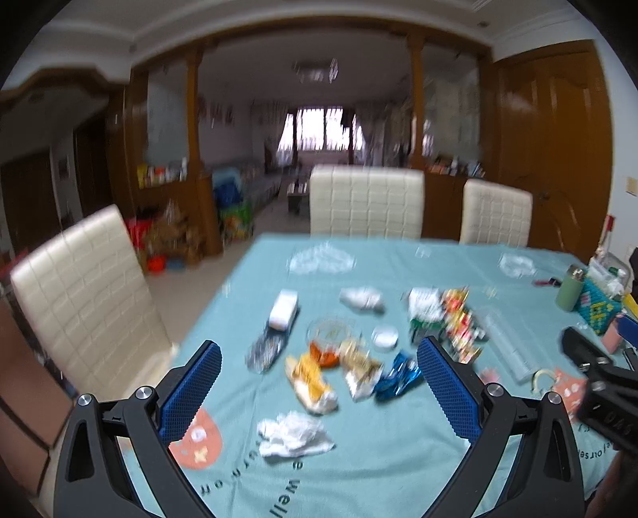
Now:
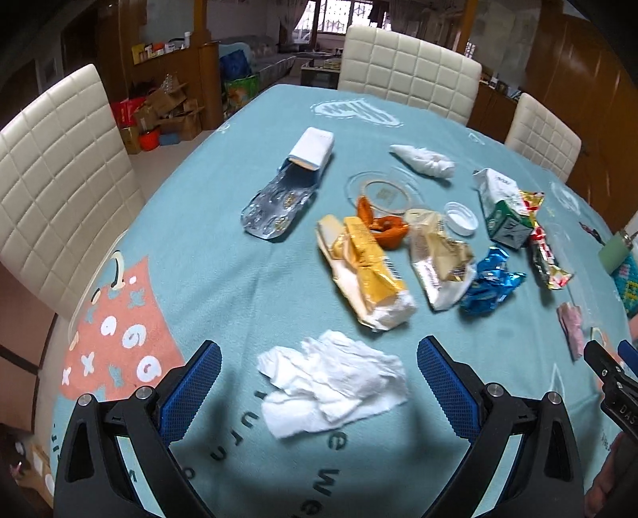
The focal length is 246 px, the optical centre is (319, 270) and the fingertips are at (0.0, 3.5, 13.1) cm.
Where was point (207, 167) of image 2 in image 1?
[219, 324]
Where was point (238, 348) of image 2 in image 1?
[247, 423]
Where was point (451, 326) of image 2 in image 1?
[369, 407]
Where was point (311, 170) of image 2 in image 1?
[281, 330]
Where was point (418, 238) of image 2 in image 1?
[345, 360]
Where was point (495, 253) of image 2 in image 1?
[399, 358]
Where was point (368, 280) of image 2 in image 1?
[310, 388]
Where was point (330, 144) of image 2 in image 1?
[295, 304]
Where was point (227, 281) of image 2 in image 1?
[240, 392]
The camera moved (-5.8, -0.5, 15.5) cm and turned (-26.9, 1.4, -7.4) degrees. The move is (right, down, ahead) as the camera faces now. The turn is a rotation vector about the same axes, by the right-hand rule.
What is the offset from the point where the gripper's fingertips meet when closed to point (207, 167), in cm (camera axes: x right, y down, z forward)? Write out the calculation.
In image 1: (219, 324)
Lens distortion: too large to triangulate
Depth ~ 23.7 cm
Right of the camera ~ -12.6 cm
Down from the camera ~ -11.6 cm
From the fingertips = (right, down, depth) - fingertips = (-12.6, -11.6, 23.7) - (0.0, 3.5, 13.1) = (-12.6, -15.1, 10.6) cm
Would the fingertips close on that exact spot? no
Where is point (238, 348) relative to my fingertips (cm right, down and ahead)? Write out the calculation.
In image 1: (247, 423)
Lens distortion: too large to triangulate
Depth ~ 13.7 cm
Right of the camera ~ -4.9 cm
Down from the camera ~ 4.7 cm
From the fingertips = (right, down, depth) - fingertips = (-4.9, 4.7, 13.7) - (0.0, 3.5, 13.1) = (-4.9, 1.2, 0.6) cm
Would the fingertips close on that exact spot? maybe
